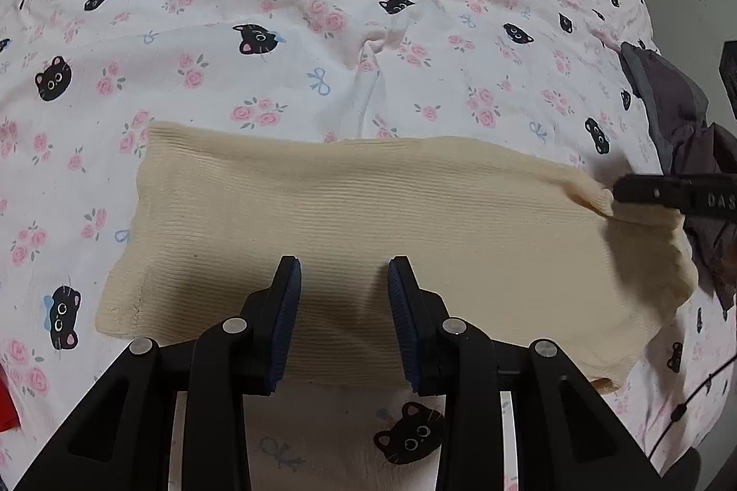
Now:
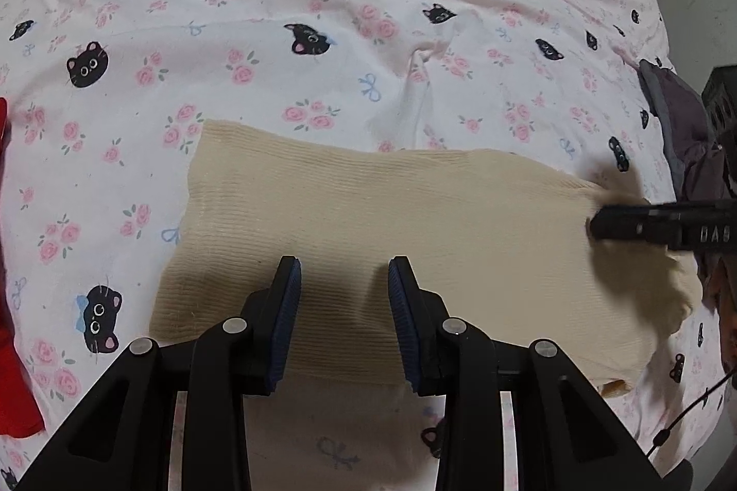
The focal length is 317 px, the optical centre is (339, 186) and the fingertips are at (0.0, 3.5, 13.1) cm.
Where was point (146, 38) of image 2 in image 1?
[104, 49]
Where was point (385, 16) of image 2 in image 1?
[334, 9]
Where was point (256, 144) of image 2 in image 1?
[199, 144]
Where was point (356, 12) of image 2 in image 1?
[305, 7]
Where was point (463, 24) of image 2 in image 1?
[420, 12]
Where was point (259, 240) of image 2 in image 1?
[201, 236]
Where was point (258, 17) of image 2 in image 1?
[214, 21]
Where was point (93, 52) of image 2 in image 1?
[58, 66]
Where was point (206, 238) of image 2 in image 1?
[151, 237]
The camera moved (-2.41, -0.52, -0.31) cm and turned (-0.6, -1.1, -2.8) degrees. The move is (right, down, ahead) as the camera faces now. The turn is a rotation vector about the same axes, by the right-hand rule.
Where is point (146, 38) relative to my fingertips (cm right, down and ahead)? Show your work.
Same point in image 1: (104, 49)
Lens distortion: too large to triangulate
Estimated depth ≈ 15.3 cm
Right of the camera ≈ -12.0 cm
Down from the camera ≈ -9.2 cm
Offset = (right, down, depth) − fingertips = (-12.0, -9.2, 15.3) − (0.0, 3.5, 13.1) = (-12.0, -12.7, 2.2) cm
Would closing now pinch that exact spot? no
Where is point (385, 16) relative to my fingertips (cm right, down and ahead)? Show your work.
Same point in image 1: (334, 9)
Lens distortion: too large to triangulate
Estimated depth ≈ 18.5 cm
Right of the camera ≈ 3.0 cm
Down from the camera ≈ -11.2 cm
Offset = (right, down, depth) − fingertips = (3.0, -11.2, 18.5) − (0.0, 3.5, 13.1) = (3.0, -14.7, 5.4) cm
Would closing now pinch that exact spot? no
